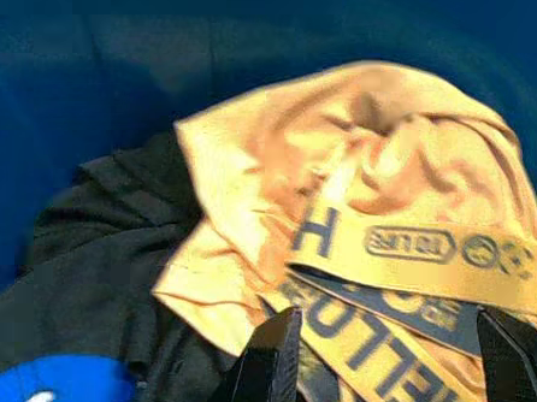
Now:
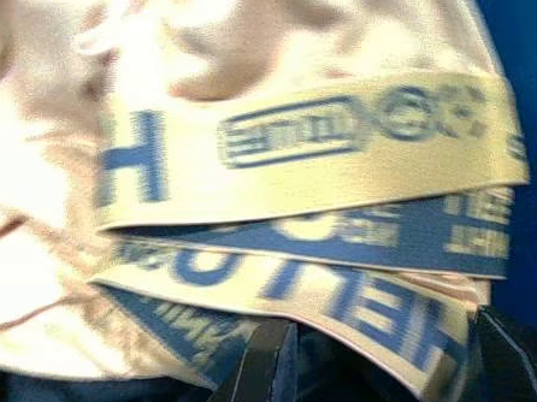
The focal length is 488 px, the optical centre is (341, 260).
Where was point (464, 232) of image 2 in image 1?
hidden
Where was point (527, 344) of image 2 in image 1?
on the gripper
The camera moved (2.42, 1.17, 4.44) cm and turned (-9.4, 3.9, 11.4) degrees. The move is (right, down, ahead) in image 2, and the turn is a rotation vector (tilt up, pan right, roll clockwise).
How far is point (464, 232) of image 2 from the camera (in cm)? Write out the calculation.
Match in image 1: hidden, so can't triangulate
Depth by eye ≈ 12.6 cm
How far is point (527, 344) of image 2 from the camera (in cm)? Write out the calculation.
Match in image 1: it moves with the camera, so can't triangulate
Depth by eye ≈ 8.0 cm
